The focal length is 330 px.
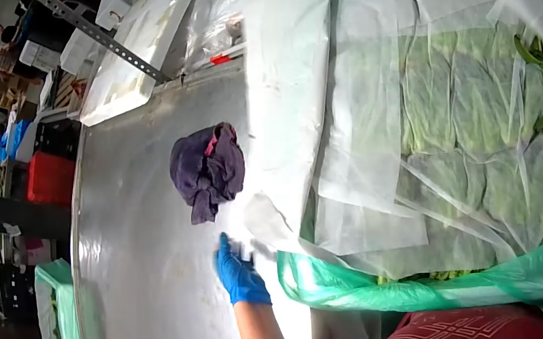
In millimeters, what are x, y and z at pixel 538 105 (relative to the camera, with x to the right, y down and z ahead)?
(353, -89, 328)

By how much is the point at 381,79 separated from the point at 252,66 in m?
0.255

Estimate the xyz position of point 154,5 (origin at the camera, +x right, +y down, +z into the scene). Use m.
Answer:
(-0.468, -0.578, 1.048)

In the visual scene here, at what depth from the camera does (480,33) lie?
0.383 metres

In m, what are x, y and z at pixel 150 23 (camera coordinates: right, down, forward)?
(-0.447, -0.481, 1.001)

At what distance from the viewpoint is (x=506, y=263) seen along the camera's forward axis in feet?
1.115

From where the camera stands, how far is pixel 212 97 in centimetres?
80.1

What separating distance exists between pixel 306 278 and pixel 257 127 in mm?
284

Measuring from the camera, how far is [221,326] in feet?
2.210

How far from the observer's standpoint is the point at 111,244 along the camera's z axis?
98.3cm

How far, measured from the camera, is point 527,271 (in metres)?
0.309

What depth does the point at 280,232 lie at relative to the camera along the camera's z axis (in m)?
0.490

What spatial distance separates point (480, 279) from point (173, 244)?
68.9cm

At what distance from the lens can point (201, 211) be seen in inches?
28.85

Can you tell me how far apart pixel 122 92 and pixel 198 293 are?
0.607 metres

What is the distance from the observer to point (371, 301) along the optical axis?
422 mm
